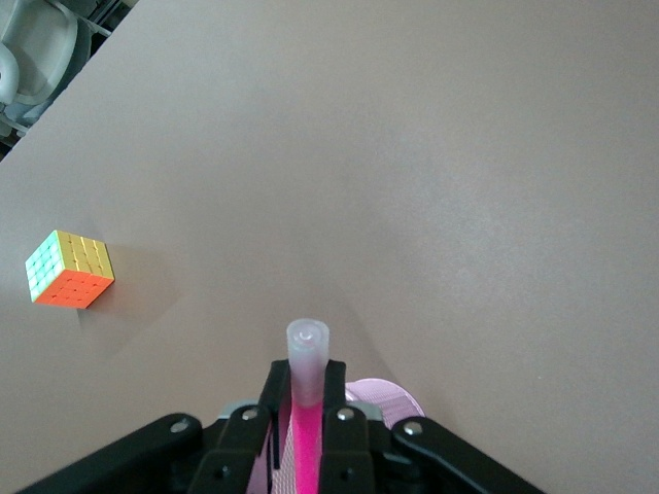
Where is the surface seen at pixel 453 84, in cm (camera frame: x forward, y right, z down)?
(32.0, 9.8, -13.4)

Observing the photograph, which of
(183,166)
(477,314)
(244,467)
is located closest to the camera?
(244,467)

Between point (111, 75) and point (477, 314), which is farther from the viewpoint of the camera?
point (111, 75)

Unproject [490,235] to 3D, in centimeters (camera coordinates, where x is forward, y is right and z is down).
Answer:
(27.9, 11.1, -1.1)

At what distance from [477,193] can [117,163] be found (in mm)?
454

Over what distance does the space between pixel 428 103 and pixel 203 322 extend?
0.284 metres

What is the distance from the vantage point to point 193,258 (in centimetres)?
41.1

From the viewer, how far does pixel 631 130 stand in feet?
0.831

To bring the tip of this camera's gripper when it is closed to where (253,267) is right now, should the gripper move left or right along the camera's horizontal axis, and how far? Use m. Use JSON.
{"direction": "left", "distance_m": 0.062}

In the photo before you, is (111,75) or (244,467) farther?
(111,75)

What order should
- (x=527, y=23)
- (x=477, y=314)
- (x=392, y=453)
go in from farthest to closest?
(x=527, y=23)
(x=477, y=314)
(x=392, y=453)

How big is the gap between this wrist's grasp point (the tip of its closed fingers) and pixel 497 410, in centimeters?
14.9

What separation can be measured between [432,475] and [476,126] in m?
0.268

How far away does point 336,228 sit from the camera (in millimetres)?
339

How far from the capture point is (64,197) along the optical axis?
1.835ft

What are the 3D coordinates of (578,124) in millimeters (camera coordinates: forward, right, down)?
(269, 167, -87)

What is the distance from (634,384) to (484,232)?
0.405 feet

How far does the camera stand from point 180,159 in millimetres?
459

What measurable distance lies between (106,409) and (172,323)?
0.400ft

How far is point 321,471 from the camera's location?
87mm

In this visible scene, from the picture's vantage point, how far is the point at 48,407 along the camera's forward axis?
1.520ft

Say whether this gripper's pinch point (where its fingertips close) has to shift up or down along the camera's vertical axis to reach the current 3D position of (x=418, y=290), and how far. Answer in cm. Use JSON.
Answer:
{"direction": "up", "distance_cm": 3.3}

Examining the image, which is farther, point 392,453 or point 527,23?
point 527,23

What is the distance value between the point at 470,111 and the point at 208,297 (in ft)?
0.938

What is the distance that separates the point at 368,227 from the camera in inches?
12.81

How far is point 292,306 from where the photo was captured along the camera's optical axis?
1.117 ft

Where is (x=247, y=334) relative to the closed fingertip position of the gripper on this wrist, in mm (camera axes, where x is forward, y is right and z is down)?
(191, -65, 12)
